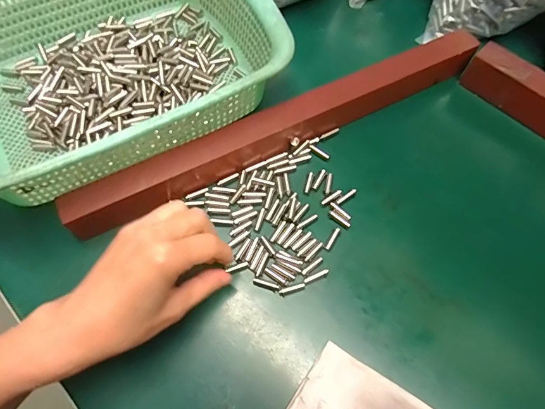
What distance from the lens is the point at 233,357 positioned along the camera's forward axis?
286mm

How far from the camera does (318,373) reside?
10.97 inches

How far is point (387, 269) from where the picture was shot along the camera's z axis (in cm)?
31.5

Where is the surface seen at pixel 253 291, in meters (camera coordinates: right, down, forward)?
(-0.015, 0.069, 0.306)

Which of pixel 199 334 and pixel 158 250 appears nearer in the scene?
pixel 158 250

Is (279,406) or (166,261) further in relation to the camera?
(279,406)

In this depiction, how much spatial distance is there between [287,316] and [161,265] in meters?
0.12

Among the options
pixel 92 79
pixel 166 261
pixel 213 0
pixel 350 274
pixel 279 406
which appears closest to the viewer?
pixel 166 261

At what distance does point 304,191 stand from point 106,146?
163mm

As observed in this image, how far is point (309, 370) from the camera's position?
0.922ft

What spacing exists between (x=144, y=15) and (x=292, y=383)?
39.4cm

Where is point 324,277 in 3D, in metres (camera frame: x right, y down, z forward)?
(0.042, 0.059, 0.311)

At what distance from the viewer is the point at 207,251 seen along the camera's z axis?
0.25m

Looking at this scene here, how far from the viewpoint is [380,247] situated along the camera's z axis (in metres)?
0.32

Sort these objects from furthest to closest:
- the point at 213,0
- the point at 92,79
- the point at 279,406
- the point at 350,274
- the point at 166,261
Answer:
the point at 213,0, the point at 92,79, the point at 350,274, the point at 279,406, the point at 166,261

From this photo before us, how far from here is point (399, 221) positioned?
0.34 m

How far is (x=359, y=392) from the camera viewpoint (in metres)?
0.27

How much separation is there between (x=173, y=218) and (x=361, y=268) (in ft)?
0.51

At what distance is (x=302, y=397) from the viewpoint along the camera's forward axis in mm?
272

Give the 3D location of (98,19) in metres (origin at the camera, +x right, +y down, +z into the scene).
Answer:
(-0.181, -0.193, 0.402)

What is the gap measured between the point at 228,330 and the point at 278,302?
44mm

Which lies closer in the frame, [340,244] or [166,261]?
[166,261]

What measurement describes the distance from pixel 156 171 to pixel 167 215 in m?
0.06
